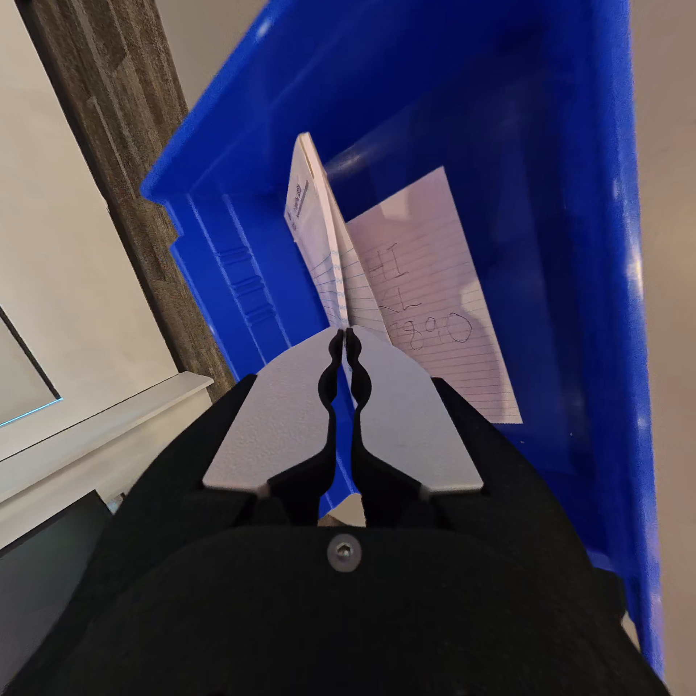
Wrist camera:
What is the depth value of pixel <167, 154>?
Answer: Depth: 14.9 centimetres.
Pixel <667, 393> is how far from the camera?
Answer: Roughly 15.9 centimetres from the viewpoint.
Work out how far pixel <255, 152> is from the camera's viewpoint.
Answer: I'd say 16.6 centimetres.
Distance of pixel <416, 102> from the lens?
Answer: It's 16.3 centimetres away.
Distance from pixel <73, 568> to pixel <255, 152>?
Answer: About 144.4 centimetres, straight-line.
